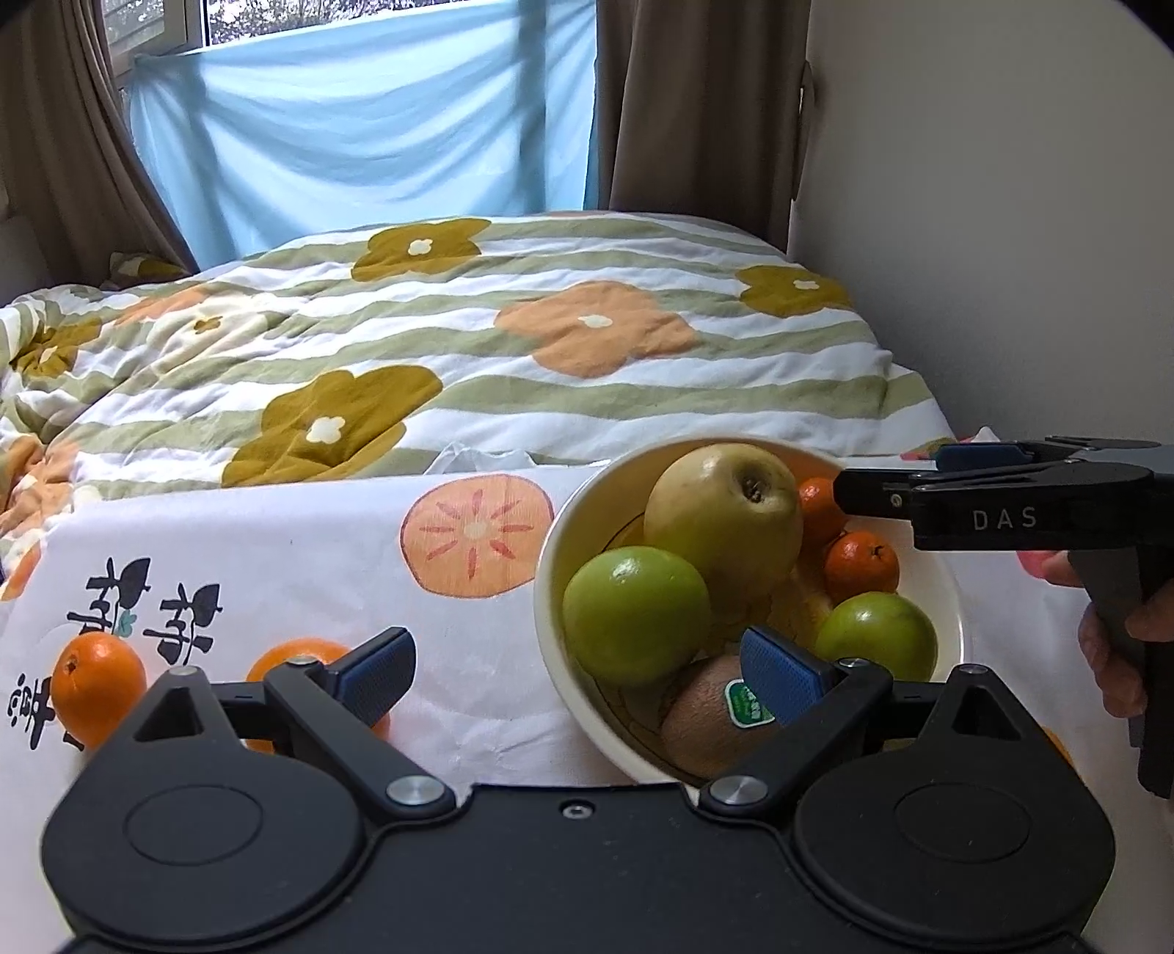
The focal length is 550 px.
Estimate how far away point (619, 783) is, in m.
0.195
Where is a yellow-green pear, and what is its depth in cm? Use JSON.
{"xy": [723, 514], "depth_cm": 21.0}
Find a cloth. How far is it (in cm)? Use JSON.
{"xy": [294, 558], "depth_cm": 26.6}
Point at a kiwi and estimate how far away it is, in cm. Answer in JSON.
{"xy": [705, 723], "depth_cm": 17.3}
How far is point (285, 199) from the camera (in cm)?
117.4
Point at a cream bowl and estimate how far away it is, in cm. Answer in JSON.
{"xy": [547, 558], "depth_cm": 22.7}
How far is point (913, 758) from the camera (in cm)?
6.1
